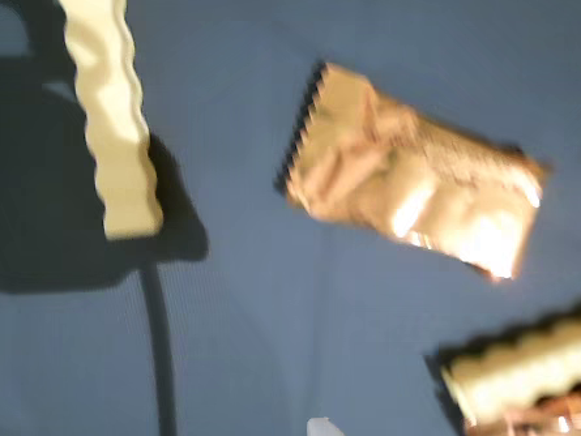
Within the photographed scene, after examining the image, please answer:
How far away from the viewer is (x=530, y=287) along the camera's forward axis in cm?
17.4

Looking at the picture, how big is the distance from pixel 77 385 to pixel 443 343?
0.455 ft

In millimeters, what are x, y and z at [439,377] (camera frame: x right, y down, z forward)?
(57, 61, 175)

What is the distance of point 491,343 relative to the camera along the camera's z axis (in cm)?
17.5

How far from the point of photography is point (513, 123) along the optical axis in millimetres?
168

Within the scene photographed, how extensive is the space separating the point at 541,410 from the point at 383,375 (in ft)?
0.173

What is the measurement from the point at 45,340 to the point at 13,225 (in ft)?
0.140

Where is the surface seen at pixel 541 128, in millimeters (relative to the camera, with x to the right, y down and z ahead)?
(83, -29, 169)

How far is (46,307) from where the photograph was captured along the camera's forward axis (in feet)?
0.499

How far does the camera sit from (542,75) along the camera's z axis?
168mm

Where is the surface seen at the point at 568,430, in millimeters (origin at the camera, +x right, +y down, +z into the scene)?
(95, 73, 160)

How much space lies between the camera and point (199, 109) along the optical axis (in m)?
0.155

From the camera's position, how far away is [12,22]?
0.146 meters

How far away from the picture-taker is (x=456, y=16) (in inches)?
6.41

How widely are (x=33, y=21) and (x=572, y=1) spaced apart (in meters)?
0.173

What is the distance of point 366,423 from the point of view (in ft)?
0.568

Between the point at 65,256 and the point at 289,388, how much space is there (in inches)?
3.78

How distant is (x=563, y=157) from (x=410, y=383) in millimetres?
95
